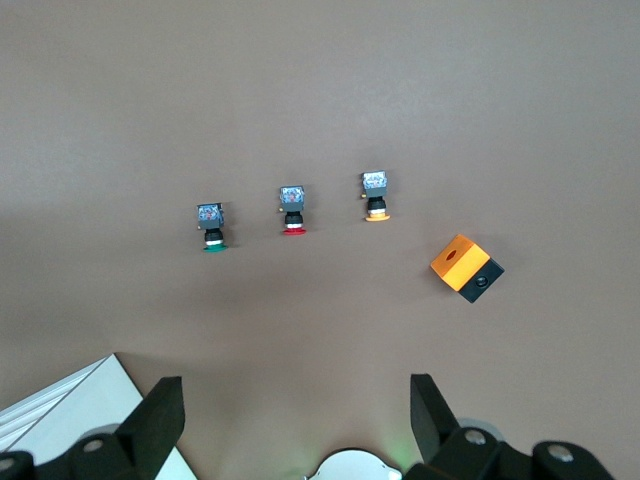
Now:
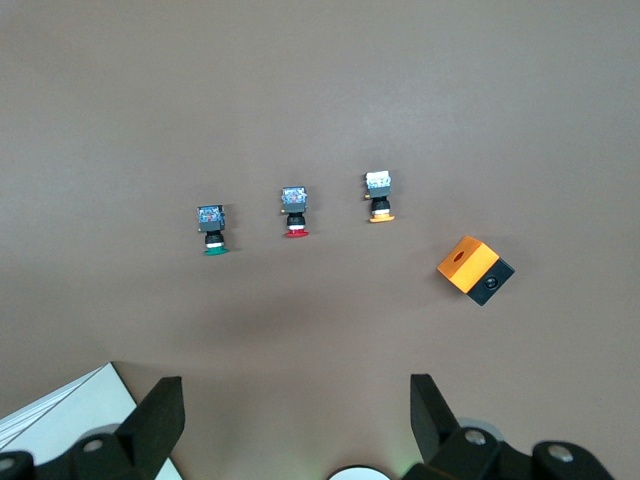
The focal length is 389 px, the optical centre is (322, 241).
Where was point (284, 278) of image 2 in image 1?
[282, 274]
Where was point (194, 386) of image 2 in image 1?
[195, 379]
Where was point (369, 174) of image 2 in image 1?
[366, 174]
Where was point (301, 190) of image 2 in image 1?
[299, 189]
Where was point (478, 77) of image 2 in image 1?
[475, 78]
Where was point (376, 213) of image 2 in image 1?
[372, 212]
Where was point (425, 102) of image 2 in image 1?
[422, 103]
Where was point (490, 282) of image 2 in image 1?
[480, 281]
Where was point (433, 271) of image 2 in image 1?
[426, 268]
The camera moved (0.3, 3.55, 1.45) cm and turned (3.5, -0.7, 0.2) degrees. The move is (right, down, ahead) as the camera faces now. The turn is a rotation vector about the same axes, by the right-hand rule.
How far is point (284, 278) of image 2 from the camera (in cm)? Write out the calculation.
In image 1: (282, 274)
Lens distortion: small
With the camera's turn undone = (282, 274) rotated by (-3.5, 0.7, -0.2) degrees = (287, 298)
Shift in y = 298 - 278 = 20 px
Pixels from centre = 298 - 241 = 57 px
Depth = (focal length · move down - pixels from centre · move ahead) / shift = (389 · 3.55 - 57 · 1.45) / 20 = (1380.95 - 82.65) / 20 = 1298.3 / 20 = 64.9 cm
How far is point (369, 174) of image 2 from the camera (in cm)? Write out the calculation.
In image 1: (366, 174)
Lens distortion: small
With the camera's turn undone = (366, 174) rotated by (-3.5, 0.7, -0.2) degrees = (370, 198)
Shift in y = 198 - 174 = 24 px
Pixels from centre = 198 - 241 = -43 px
Depth = (focal length · move down - pixels from centre · move ahead) / shift = (389 · 3.55 - (-43) · 1.45) / 24 = (1380.95 - (-62.35)) / 24 = 1443.3 / 24 = 60.1 cm
